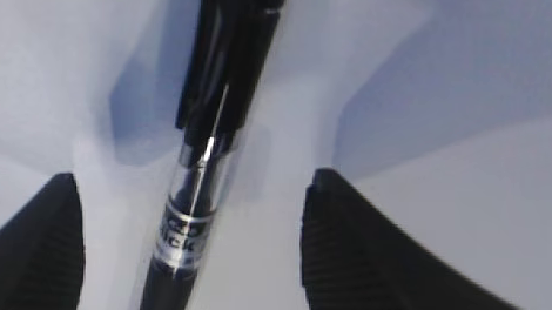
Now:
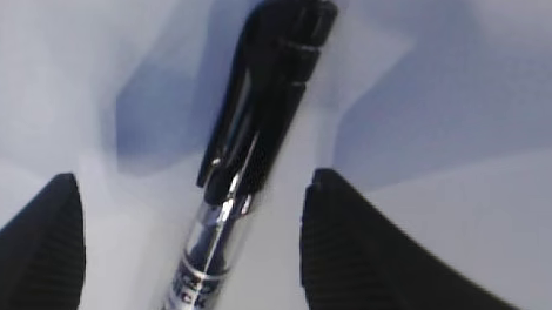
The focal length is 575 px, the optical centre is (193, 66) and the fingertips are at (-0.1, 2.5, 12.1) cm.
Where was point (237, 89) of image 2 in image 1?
[209, 24]
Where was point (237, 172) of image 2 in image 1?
[216, 108]
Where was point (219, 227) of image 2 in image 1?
[201, 167]
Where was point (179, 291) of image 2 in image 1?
[166, 236]
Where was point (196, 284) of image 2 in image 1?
[183, 228]
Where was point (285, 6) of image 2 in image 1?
out of view
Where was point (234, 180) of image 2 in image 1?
[213, 117]
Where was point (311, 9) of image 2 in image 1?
out of view
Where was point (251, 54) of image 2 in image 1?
out of view
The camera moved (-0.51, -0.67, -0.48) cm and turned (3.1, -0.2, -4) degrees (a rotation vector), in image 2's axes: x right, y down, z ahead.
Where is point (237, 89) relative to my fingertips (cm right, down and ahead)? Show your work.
In image 1: (209, 24)
Lens distortion: small
Corrected for the turn = (209, 24) rotated by (-3.1, 0.2, 4) degrees = (213, 56)
Disparity in y = 56 - 89 = -33 px
Pixels from centre = 56 - 66 = -10 px
Depth = (focal length * move down - pixels from centre * move ahead) / disparity = (575 * (-0.67) - (-10) * (-0.48)) / (-33) = (-385.25 - 4.8) / (-33) = -390.05 / (-33) = 11.8 cm
Right of the camera = (x - centre x) * depth / focal length = (237 - 193) * 11.8 / 575 = 0.9 cm
Down from the camera = (y - centre y) * depth / focal length = (89 - 66) * 11.8 / 575 = 0.5 cm
Offset = (right, down, depth) - fingertips = (0.9, 0.5, 11.8) - (-0.1, 2.5, 12.1) = (1.0, -2.0, -0.3) cm
Is that point where the fingertips would close? no
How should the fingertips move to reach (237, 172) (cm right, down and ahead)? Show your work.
In image 1: (216, 108)
Lens distortion: small
Corrected for the turn = (216, 108) rotated by (-3.1, 0.2, 4) degrees = (214, 141)
Disparity in y = 141 - 172 = -31 px
Pixels from centre = 141 - 66 = 75 px
Depth = (focal length * move down - pixels from centre * move ahead) / disparity = (575 * (-0.67) - 75 * (-0.48)) / (-31) = (-385.25 - (-36)) / (-31) = -349.25 / (-31) = 11.3 cm
Right of the camera = (x - centre x) * depth / focal length = (237 - 193) * 11.3 / 575 = 0.9 cm
Down from the camera = (y - centre y) * depth / focal length = (172 - 66) * 11.3 / 575 = 2.1 cm
Offset = (right, down, depth) - fingertips = (0.9, 2.1, 11.3) - (-0.1, 2.5, 12.1) = (1.0, -0.4, -0.8) cm
Is that point where the fingertips would close? yes
